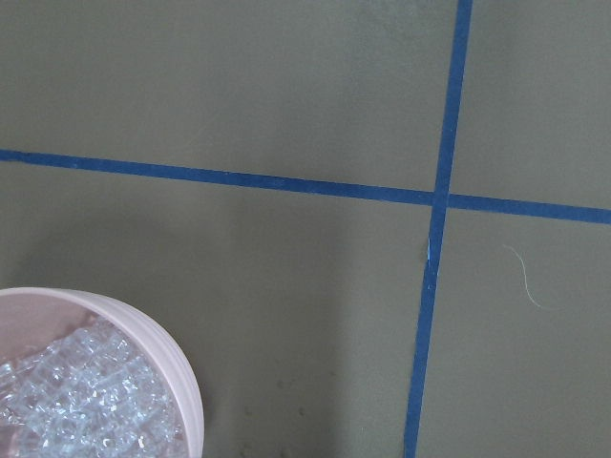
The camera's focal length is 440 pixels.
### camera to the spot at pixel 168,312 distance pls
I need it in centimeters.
35.4 cm.

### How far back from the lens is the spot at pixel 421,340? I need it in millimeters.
329 mm.

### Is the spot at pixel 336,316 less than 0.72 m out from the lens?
Yep.

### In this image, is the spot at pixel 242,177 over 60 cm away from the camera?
Nope.

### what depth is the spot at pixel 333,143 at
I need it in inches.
13.1 in.

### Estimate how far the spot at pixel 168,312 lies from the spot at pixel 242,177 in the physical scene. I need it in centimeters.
12.4 cm.

